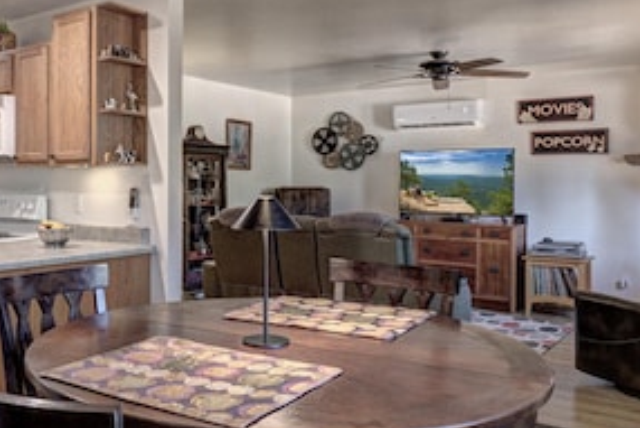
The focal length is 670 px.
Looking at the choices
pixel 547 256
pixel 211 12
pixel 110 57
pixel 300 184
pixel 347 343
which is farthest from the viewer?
pixel 300 184

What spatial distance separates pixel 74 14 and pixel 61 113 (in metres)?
0.57

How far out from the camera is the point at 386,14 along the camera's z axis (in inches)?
187

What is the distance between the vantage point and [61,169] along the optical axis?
13.6 feet

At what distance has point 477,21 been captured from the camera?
5.09 meters

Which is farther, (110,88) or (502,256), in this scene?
(502,256)

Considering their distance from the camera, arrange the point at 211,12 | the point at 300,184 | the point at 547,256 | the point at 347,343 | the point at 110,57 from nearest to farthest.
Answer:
the point at 347,343 < the point at 110,57 < the point at 211,12 < the point at 547,256 < the point at 300,184

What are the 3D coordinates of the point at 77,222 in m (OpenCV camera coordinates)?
(-1.55, 0.06, 4.06)

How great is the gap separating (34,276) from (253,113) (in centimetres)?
626

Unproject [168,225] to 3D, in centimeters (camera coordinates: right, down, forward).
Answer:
(-87, 6, 373)

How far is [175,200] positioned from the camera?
12.3ft

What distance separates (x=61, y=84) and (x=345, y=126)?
199 inches

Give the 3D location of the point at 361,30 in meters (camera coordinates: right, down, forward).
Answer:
(0.28, -1.40, 5.20)

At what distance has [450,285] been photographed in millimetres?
2403

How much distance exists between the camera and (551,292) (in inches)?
281

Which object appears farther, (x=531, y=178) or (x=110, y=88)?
(x=531, y=178)

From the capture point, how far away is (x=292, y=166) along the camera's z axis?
28.7 feet

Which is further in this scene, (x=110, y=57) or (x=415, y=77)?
(x=415, y=77)

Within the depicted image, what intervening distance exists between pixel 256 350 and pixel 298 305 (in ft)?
2.14

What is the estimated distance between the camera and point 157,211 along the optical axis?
3749 mm

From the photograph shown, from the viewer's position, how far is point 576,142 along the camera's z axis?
7.27m

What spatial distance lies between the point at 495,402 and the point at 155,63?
9.55 ft

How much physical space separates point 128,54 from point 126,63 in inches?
2.1
